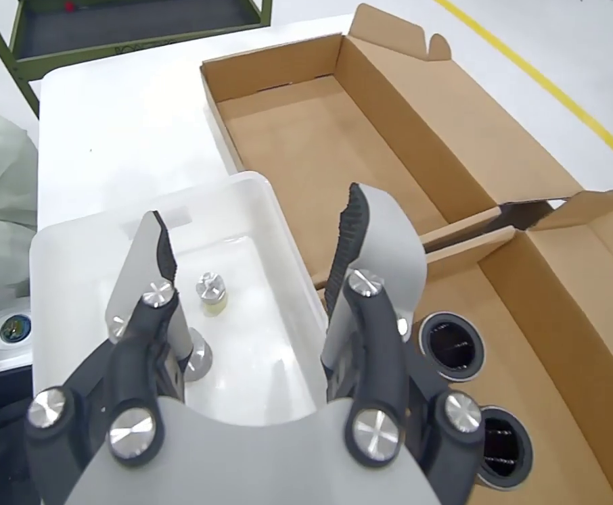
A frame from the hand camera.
is the green cart near (141, 18) behind the spot at (540, 257) depth-wise
yes
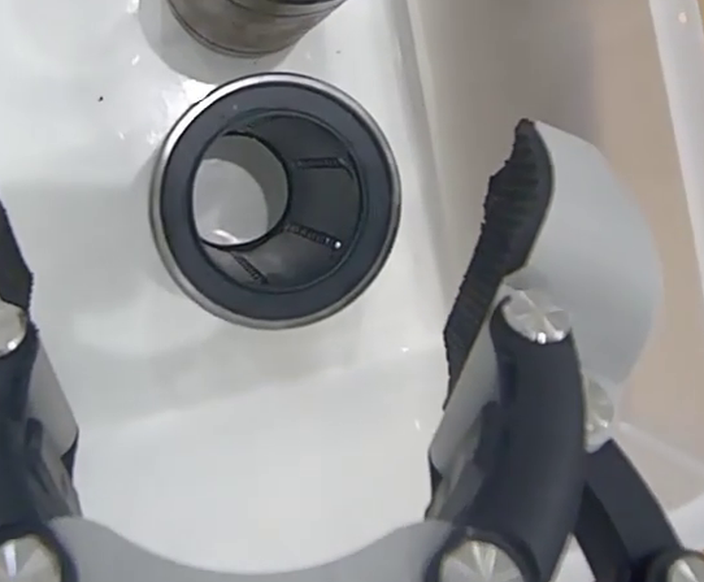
is the spot at (395, 251) behind the spot at (27, 348) depth-wise
yes
